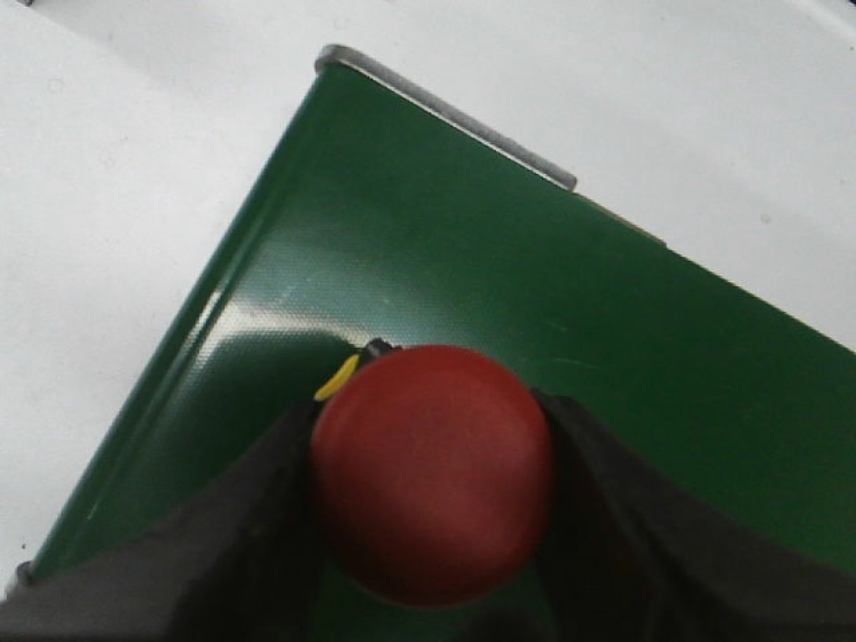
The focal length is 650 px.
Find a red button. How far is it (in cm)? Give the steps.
Position in the image: (432, 448)
Endpoints: (428, 347), (438, 605)
Size in the image = sqrt((438 - 428)^2 + (605 - 347)^2) = 258 px
Physical size: about 4.0 cm
Depth = focal length * physical size / size in the image = 650 * 4.0 / 258 = 10.1 cm
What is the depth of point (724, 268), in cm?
27.7
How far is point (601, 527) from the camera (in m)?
0.09
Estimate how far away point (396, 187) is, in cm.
17.9
